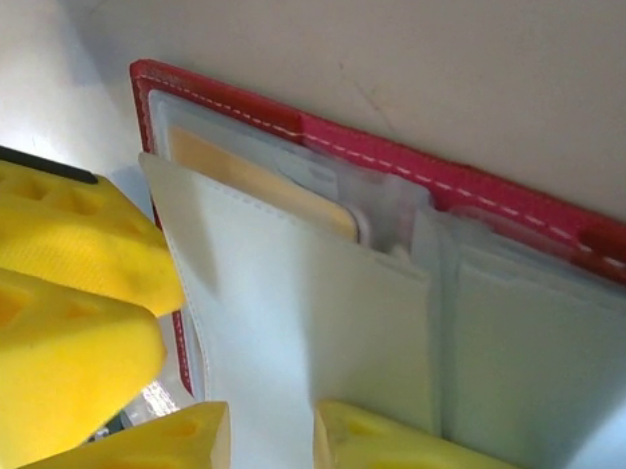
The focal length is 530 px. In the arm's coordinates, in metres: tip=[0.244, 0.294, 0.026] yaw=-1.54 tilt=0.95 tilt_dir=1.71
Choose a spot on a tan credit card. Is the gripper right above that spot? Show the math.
Tan credit card: at (193, 152)
Going straight down, the gripper lands at: (305, 408)
Error right in the image ~ -0.039 m
Error up in the image ~ 0.037 m
Image right, in the arm's axes = (cos(yaw), sin(yaw)) = (cos(-1.54), sin(-1.54)) = (0.031, -1.000)
Image up, in the arm's axes = (-sin(yaw), cos(yaw)) = (1.000, 0.031)
Move = error right * image right + error up * image up = -0.039 * (0.031, -1.000) + 0.037 * (1.000, 0.031) = (0.036, 0.040) m
Goal = tip + move = (0.244, 0.294) + (0.036, 0.040) = (0.280, 0.334) m
Distance to move = sqrt(0.036**2 + 0.040**2) = 0.054 m
Lined up (within 0.02 m)? 0.054 >= 0.02, so no
